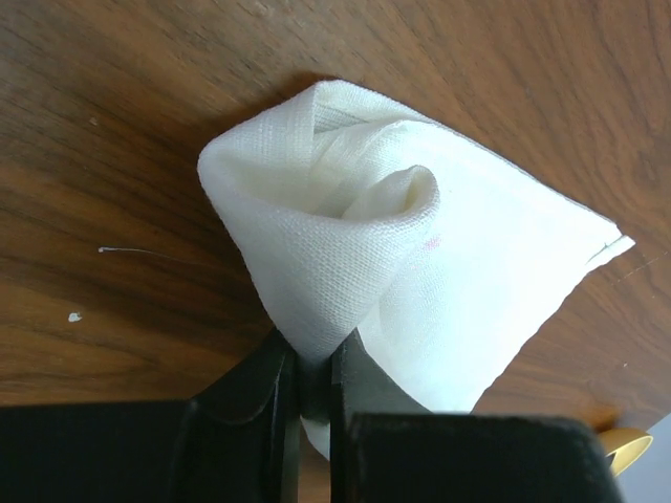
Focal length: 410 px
measured depth of the spot at pixel (55, 358) (metres)	0.13
measured depth of the spot at pixel (288, 74) (metres)	0.10
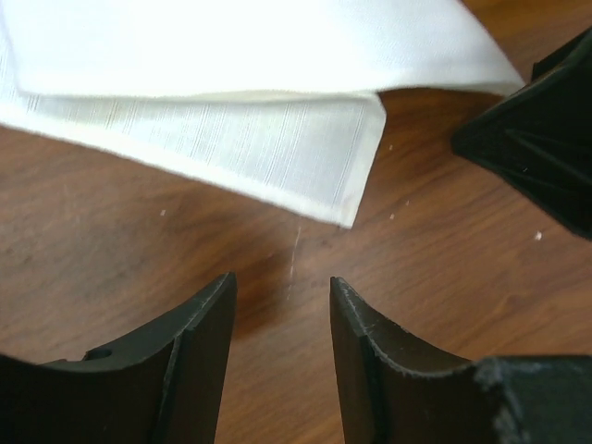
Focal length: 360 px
measured depth of the spot at pixel (499, 218) (metres)	0.22
measured depth of the spot at pixel (577, 207) (metres)	0.14
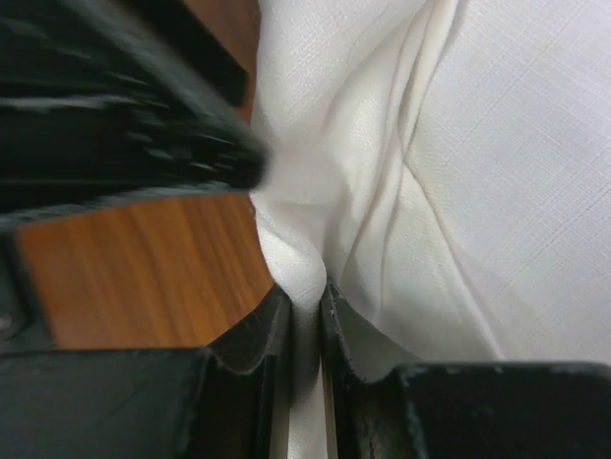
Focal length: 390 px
measured depth of the spot at pixel (395, 196) (metres)	0.13
measured depth of the spot at pixel (247, 288) (metres)	0.18
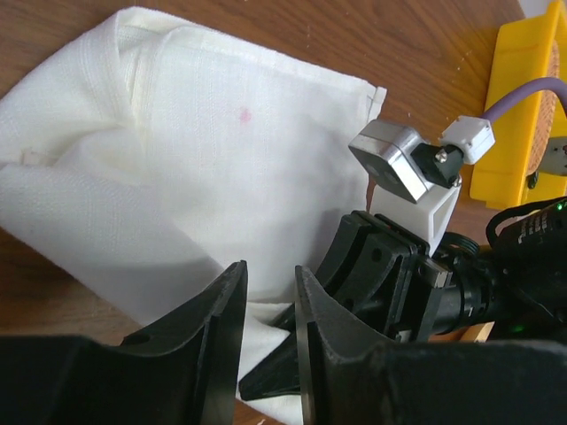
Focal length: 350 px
measured depth of the spot at pixel (209, 33) (metres)	0.16
measured depth of the spot at pixel (242, 26) (metres)	0.18
